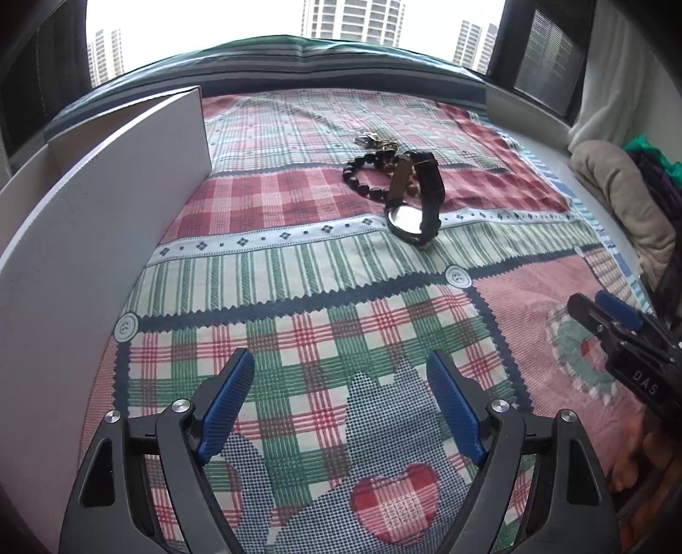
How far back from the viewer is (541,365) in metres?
0.145

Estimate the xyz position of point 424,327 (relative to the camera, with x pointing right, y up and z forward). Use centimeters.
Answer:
(5.4, -2.9, 15.9)

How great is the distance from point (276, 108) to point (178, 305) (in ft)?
1.238

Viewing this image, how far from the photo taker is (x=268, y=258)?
0.181m

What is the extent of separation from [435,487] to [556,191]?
1.661ft

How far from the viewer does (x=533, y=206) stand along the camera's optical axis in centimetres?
28.1

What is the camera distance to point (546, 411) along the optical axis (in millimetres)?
122

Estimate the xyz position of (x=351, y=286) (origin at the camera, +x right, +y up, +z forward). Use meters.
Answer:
(0.008, -0.003, 0.173)

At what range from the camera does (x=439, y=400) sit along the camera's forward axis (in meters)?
0.094

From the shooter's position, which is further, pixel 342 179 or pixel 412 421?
pixel 342 179

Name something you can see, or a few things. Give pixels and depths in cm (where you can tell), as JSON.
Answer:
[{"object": "wristwatch", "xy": [415, 200]}, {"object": "white box", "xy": [98, 238]}, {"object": "patchwork quilt", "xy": [341, 307], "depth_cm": 16.3}, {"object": "dark bead bracelet", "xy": [366, 176]}]

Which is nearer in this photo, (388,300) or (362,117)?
(388,300)

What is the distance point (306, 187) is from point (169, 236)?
5.16 inches

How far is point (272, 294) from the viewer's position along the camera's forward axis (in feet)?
0.540

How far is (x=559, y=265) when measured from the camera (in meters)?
0.216

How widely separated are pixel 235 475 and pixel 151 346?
0.092 metres

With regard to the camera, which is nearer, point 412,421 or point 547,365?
point 412,421

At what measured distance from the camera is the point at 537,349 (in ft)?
0.499
